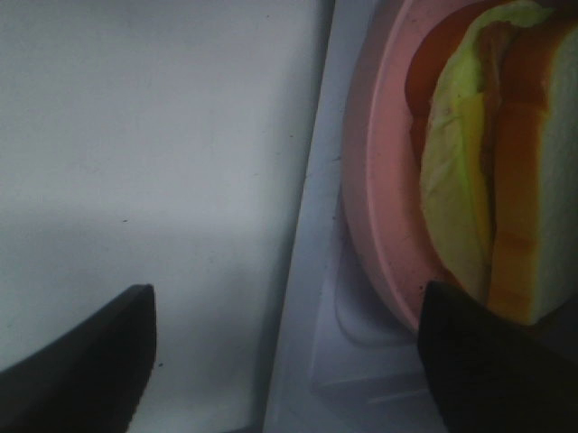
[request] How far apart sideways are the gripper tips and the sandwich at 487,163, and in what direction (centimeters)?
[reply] Right by 9.1 cm
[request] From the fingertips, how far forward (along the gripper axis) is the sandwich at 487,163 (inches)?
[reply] 3.7 in
